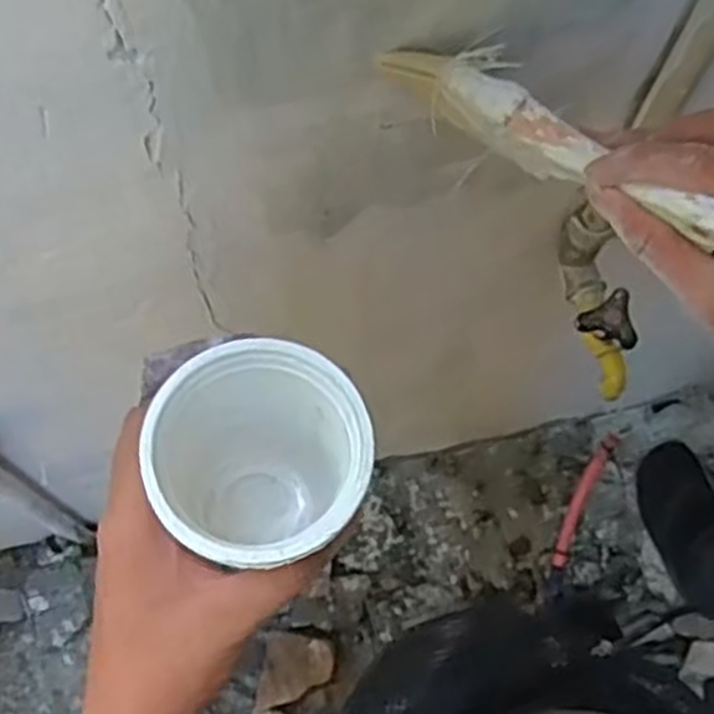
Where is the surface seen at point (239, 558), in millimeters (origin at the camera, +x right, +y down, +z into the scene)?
(-44, 75, 348)

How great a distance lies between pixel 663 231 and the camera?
389 millimetres

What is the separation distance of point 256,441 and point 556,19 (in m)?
0.265

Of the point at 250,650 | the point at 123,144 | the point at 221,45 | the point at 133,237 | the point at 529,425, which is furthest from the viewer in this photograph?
the point at 529,425

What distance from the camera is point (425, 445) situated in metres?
1.521

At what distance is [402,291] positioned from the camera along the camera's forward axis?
1.459m

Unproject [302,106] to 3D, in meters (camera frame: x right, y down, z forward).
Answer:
(-0.029, -0.133, 0.487)

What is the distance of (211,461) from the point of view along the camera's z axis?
0.469 meters

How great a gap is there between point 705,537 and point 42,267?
1217mm

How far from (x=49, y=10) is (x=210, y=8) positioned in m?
0.067

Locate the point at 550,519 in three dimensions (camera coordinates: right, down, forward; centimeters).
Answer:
(29.7, 24.9, 144.3)

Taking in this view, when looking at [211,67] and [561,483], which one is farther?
[561,483]

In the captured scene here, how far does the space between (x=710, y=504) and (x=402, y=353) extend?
1.748ft

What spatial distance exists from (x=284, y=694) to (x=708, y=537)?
2.281ft

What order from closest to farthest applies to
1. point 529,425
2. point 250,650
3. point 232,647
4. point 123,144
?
1. point 232,647
2. point 123,144
3. point 250,650
4. point 529,425

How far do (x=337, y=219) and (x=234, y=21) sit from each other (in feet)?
0.749

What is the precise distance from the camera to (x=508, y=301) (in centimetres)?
147.6

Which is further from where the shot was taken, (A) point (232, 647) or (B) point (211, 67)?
(B) point (211, 67)

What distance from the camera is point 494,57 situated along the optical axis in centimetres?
43.2

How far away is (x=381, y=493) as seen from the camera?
1406 mm

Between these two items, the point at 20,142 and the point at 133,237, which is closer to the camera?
the point at 20,142

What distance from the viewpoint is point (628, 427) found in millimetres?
1508

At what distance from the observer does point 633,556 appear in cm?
144.6
